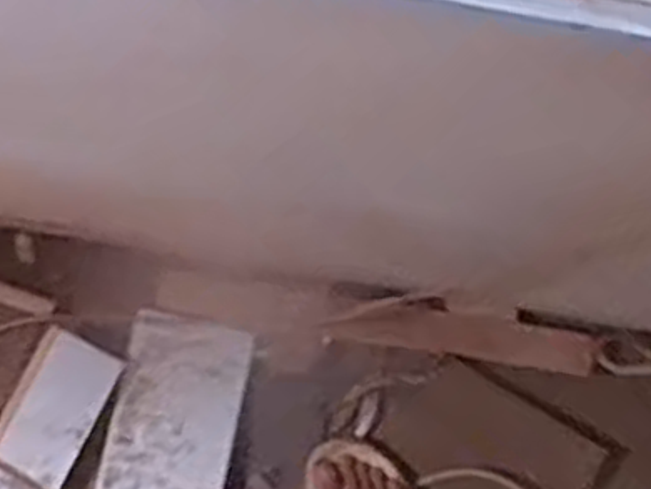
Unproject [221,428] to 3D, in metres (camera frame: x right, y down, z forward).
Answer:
(-0.137, 0.240, 1.424)

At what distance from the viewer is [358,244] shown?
1.419 meters

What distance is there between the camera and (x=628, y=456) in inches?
57.73

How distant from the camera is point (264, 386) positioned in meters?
1.443

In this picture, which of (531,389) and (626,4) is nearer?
(626,4)

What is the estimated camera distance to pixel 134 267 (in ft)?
4.708

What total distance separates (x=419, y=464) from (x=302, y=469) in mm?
152

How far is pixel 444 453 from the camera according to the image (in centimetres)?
144.3

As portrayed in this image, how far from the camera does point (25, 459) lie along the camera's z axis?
53.43 inches

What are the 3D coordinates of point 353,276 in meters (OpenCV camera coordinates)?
(0.036, 0.042, 1.459)

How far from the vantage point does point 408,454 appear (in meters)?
1.436

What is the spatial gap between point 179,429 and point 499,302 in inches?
18.02

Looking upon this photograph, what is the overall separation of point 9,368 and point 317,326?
40.7 cm

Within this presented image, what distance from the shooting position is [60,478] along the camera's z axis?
4.435 feet

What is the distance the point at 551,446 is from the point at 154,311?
1.807ft

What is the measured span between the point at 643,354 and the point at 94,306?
2.368ft

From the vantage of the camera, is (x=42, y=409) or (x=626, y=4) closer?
(x=626, y=4)

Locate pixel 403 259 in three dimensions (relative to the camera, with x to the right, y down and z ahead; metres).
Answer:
(0.101, 0.020, 1.451)

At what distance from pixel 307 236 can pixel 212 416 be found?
0.268 meters

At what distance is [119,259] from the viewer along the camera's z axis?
1.430 meters

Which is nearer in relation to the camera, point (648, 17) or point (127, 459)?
point (648, 17)
